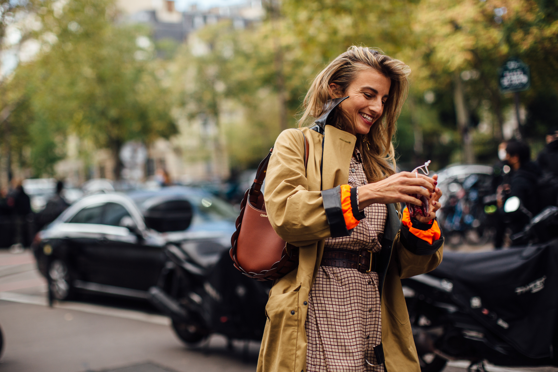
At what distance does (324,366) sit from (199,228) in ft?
17.2

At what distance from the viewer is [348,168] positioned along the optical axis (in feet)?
6.31

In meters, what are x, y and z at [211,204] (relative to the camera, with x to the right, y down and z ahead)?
(-1.00, 0.27, 7.68)

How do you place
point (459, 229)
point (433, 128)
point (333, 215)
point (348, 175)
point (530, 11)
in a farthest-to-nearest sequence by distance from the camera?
point (433, 128), point (459, 229), point (530, 11), point (348, 175), point (333, 215)

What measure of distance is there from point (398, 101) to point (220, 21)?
108 feet

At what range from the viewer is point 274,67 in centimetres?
2386

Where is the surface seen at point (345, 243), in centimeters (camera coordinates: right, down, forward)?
(25, 22, 193)

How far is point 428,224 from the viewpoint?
74.9 inches

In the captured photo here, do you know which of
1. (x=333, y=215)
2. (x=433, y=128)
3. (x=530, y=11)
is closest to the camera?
(x=333, y=215)

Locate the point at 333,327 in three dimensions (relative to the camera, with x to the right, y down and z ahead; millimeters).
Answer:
(202, 522, 1890)

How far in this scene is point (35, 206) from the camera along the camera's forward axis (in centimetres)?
2594

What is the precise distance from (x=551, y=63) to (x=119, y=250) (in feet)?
20.6

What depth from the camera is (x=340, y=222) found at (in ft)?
5.36

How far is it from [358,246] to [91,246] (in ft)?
21.5

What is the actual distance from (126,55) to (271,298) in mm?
25435

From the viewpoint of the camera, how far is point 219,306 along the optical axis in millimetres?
4566

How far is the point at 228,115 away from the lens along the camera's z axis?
45.8 m

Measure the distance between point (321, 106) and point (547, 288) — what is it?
6.96 ft

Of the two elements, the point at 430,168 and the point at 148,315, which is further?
the point at 430,168

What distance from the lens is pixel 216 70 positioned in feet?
105

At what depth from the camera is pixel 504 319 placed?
3.34 m

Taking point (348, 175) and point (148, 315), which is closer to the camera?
point (348, 175)

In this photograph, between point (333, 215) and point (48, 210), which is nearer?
point (333, 215)
